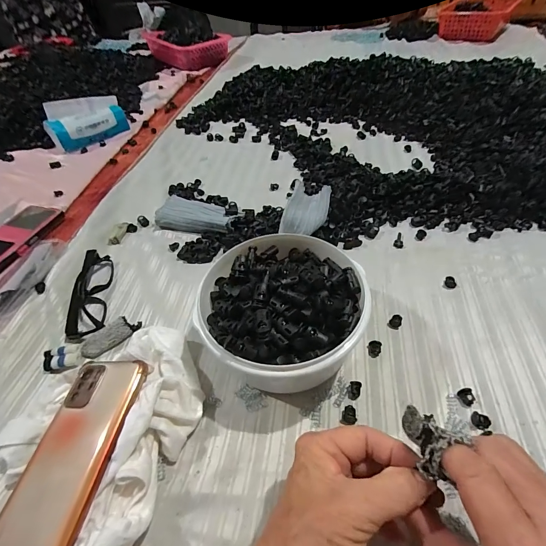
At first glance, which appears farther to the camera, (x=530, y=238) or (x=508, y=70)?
(x=508, y=70)

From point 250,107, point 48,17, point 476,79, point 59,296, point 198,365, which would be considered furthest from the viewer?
point 48,17

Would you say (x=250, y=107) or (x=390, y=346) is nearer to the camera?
(x=390, y=346)

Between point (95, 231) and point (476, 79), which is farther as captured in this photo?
point (476, 79)

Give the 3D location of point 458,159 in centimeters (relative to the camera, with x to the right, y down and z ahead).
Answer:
(31.0, -19.0, 53.3)

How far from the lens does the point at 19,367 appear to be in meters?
0.343

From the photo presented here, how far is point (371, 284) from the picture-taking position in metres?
0.386

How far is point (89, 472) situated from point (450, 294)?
391 millimetres

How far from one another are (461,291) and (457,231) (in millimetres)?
111

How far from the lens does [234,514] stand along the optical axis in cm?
24.9

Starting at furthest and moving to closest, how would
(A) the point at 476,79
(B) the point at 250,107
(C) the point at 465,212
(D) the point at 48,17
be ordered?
(D) the point at 48,17 > (B) the point at 250,107 > (A) the point at 476,79 > (C) the point at 465,212

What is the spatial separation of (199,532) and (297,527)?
11.1 centimetres

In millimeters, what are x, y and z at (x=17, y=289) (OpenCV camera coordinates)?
(-319, 21, 398)

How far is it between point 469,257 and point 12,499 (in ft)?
1.684

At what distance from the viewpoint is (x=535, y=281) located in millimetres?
371

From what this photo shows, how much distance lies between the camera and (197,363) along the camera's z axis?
33.6 cm

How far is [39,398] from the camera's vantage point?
313 millimetres

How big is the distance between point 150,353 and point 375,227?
1.084 feet

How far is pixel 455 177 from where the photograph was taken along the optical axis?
0.467 meters

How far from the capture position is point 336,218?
456 millimetres

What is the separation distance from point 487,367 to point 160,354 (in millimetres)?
324

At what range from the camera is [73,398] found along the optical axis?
289mm

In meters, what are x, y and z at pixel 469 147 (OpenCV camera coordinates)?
(0.335, -0.213, 0.543)
